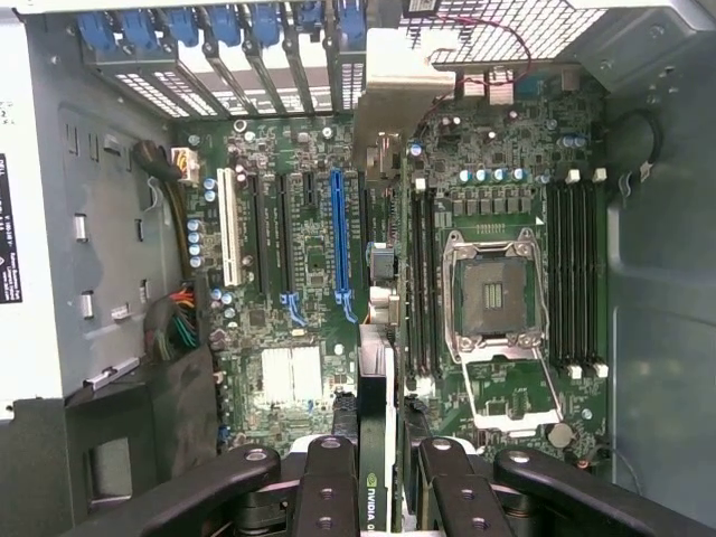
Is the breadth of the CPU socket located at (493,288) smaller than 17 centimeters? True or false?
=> true
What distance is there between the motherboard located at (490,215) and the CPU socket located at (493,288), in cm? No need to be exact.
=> about 6 centimeters
